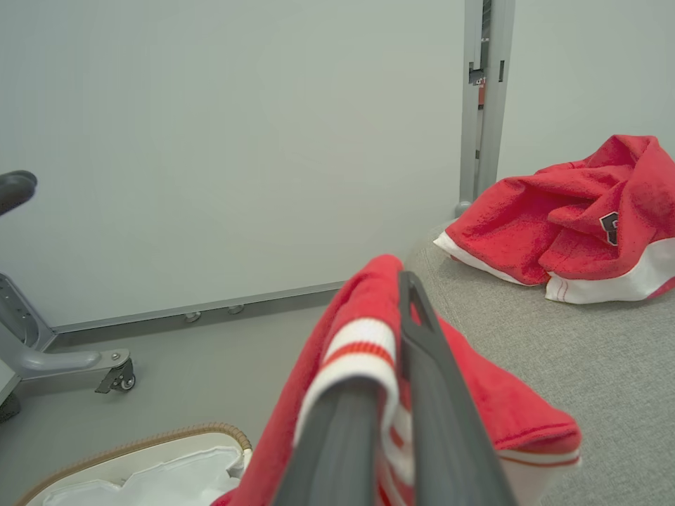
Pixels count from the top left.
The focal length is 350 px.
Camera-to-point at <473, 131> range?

63.1 cm.

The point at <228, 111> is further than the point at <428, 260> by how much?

20.3 cm.

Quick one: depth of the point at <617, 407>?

19.0 cm.

